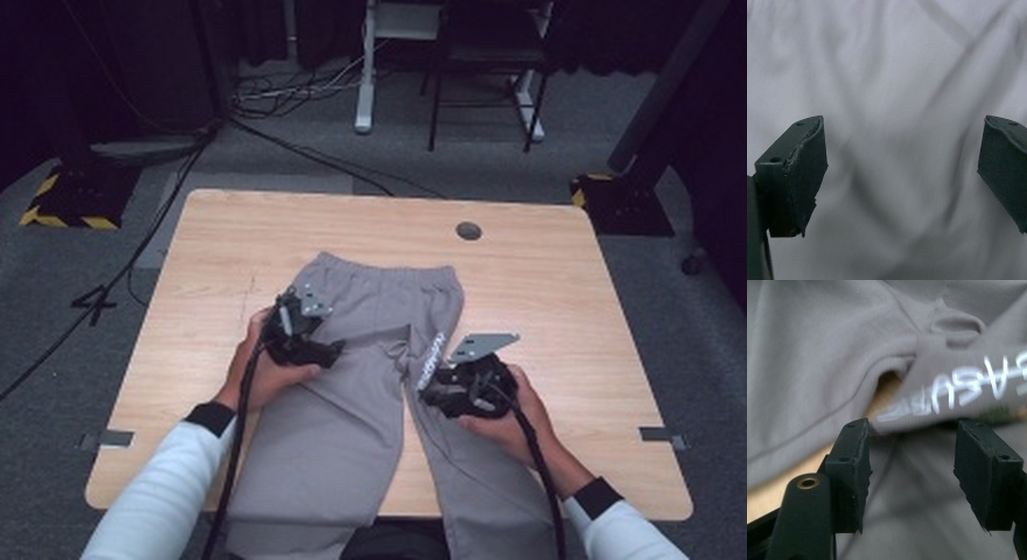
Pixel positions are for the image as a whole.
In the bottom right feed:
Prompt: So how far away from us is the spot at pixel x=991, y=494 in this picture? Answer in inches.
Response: about 2.7in

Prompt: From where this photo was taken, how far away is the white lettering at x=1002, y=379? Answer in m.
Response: about 0.103m

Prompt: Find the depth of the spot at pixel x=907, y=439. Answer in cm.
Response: about 13.7cm

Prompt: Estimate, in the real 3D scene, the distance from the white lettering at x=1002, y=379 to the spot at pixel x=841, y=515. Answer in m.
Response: about 0.081m

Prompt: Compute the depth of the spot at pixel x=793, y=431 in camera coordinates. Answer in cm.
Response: about 16.0cm

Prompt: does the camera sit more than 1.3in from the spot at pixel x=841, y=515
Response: yes

